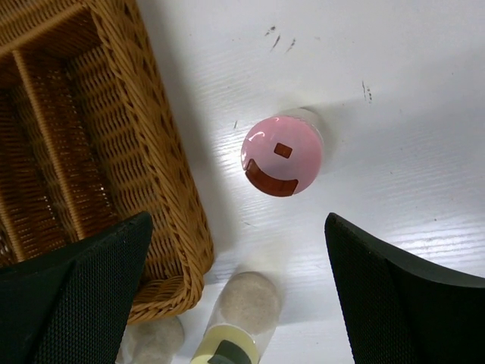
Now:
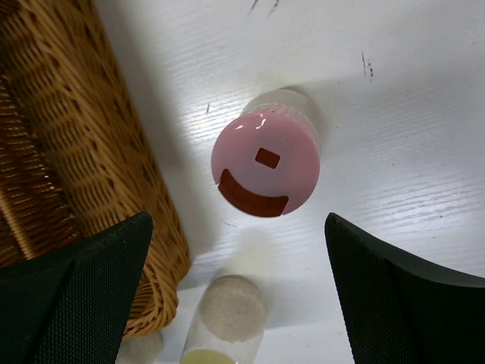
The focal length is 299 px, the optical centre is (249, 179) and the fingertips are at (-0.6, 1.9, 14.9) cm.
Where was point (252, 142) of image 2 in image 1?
[271, 139]
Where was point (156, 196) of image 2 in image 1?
[189, 196]
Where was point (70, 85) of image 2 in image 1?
[133, 101]
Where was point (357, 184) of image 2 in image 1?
[359, 190]
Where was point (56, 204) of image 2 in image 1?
[104, 202]
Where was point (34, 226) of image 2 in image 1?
[88, 217]
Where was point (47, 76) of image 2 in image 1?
[112, 96]
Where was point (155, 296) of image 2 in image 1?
[185, 278]
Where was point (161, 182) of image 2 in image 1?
[193, 185]
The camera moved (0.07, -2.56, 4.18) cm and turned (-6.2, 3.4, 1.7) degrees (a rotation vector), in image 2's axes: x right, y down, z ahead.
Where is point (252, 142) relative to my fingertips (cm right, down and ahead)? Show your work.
Same point in image 1: (271, 139)
Lens distortion: small
With the camera's turn undone = (271, 139) rotated by (6.2, -3.4, -1.7) degrees = (252, 105)
Parallax in y = 105 - 142 = -37 px
Pixels from centre = 105 - 179 = -74 px
Depth = (focal length * move down - pixels from centre * move ahead) / parallax = (299 * (-2.56) - (-74) * 4.18) / (-37) = (-765.44 - (-309.32)) / (-37) = -456.12 / (-37) = 12.3 cm
Right of the camera = (x - centre x) * depth / focal length = (252 - 249) * 12.3 / 299 = 0.1 cm
Down from the camera = (y - centre y) * depth / focal length = (142 - 179) * 12.3 / 299 = -1.5 cm
From the fingertips = (right, down, depth) - fingertips = (0.1, -1.5, 12.3) - (-0.6, 1.9, 14.9) = (0.7, -3.4, -2.6) cm
Between the fingers? no
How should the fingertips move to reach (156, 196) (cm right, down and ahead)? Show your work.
Same point in image 1: (189, 196)
Lens distortion: small
With the camera's turn undone = (189, 196) rotated by (6.2, -3.4, -1.7) degrees = (170, 166)
Parallax in y = 166 - 196 = -30 px
Pixels from centre = 166 - 179 = -13 px
Depth = (focal length * move down - pixels from centre * move ahead) / parallax = (299 * (-2.56) - (-13) * 4.18) / (-30) = (-765.44 - (-54.34)) / (-30) = -711.1 / (-30) = 23.7 cm
Right of the camera = (x - centre x) * depth / focal length = (156 - 249) * 23.7 / 299 = -7.4 cm
Down from the camera = (y - centre y) * depth / focal length = (196 - 179) * 23.7 / 299 = 1.3 cm
From the fingertips = (right, down, depth) - fingertips = (-7.4, 1.3, 23.7) - (-0.6, 1.9, 14.9) = (-6.8, -0.6, 8.8) cm
Between the fingers? no
